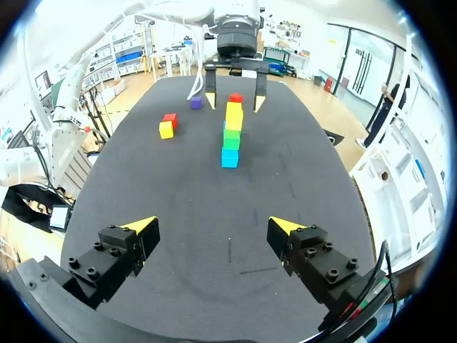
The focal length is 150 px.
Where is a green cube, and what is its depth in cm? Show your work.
Position in the image: (230, 136)
Opposite edges: (231, 149), (232, 130)
Apparent size = sqrt((232 - 231)^2 + (149 - 130)^2) = 19 px
True size: about 3.6 cm
Depth = focal length * true size / apparent size = 150 * 3.6 / 19 = 28.4 cm
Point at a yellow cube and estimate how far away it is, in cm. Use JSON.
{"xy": [166, 126], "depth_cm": 33.6}
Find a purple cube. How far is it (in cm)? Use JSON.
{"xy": [196, 101], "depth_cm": 42.8}
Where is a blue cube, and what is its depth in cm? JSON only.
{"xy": [229, 161], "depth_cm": 29.0}
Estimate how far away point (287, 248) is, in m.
0.069
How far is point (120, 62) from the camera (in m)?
2.936
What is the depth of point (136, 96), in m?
2.257
